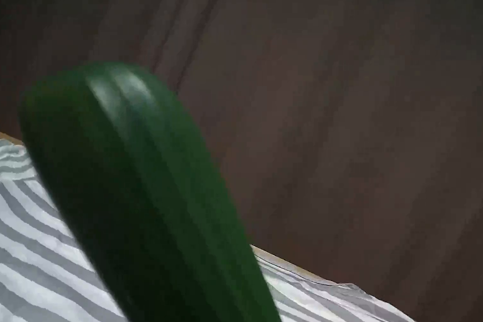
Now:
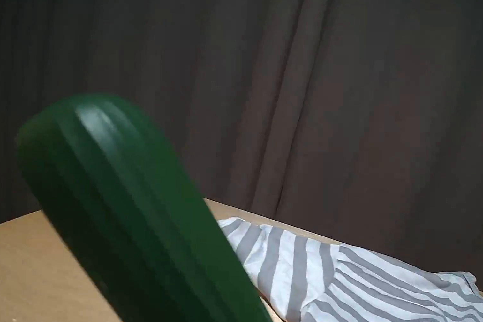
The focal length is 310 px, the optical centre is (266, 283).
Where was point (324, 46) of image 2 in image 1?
[200, 41]
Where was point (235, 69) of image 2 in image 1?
[117, 52]
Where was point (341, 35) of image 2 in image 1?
[216, 33]
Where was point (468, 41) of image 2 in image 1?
[334, 50]
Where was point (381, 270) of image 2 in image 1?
hidden
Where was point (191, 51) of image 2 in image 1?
[83, 32]
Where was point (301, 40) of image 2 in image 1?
[178, 32]
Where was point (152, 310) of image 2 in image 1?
on the gripper
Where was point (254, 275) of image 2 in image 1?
out of view
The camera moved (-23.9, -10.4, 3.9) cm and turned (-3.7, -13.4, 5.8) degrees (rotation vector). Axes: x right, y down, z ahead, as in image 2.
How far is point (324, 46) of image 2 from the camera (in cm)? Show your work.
Same point in image 1: (200, 41)
Lens distortion: too large to triangulate
Estimated depth ~ 78.8 cm
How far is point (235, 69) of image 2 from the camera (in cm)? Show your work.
Same point in image 1: (117, 52)
Lens distortion: too large to triangulate
Estimated depth ~ 85.9 cm
